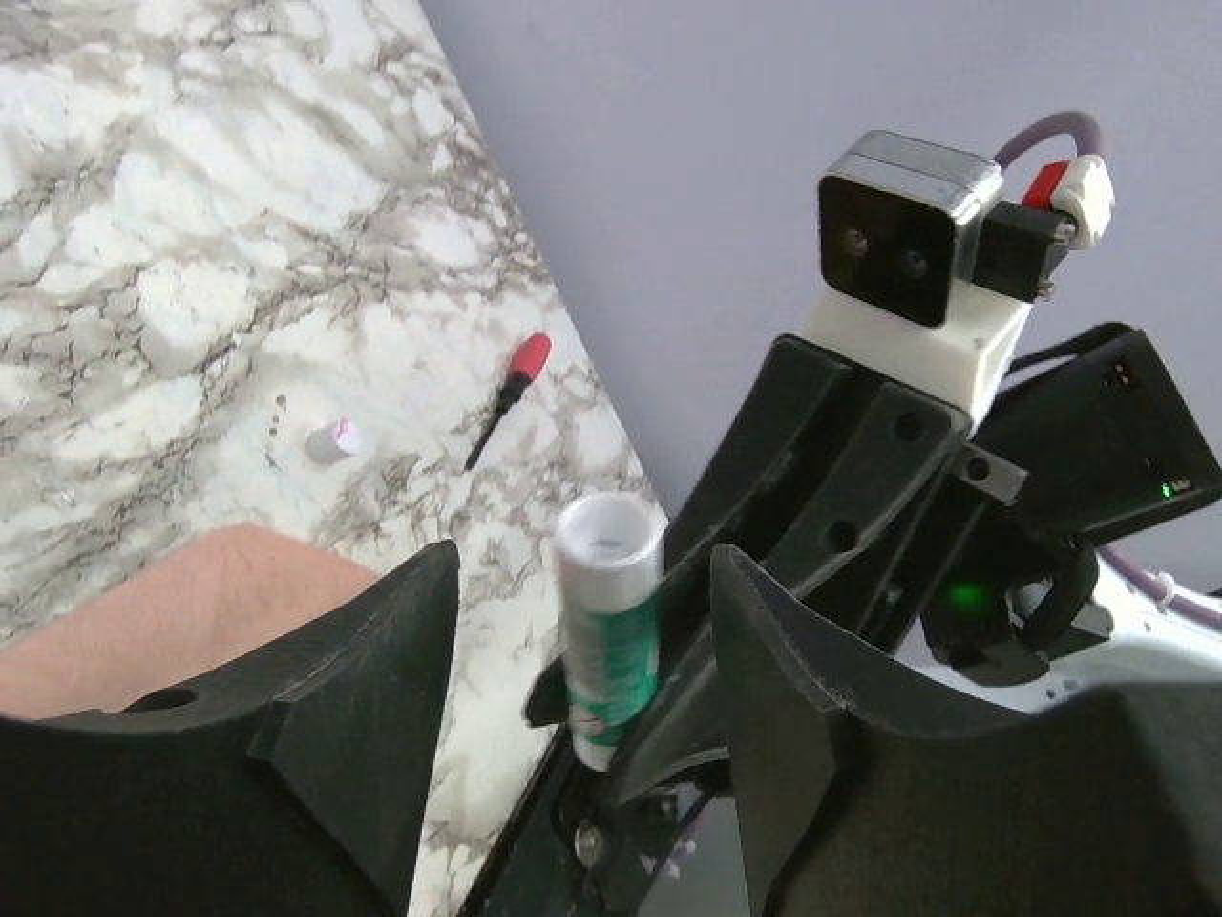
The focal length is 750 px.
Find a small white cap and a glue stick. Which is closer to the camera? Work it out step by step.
Small white cap: pixel (335, 438), depth ~ 39.0 cm
Glue stick: pixel (611, 631), depth ~ 14.6 cm
Comparison: 14.6 < 39.0
Closer: glue stick
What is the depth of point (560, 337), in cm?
69.5
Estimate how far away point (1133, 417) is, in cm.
23.7
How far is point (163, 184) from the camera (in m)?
0.367
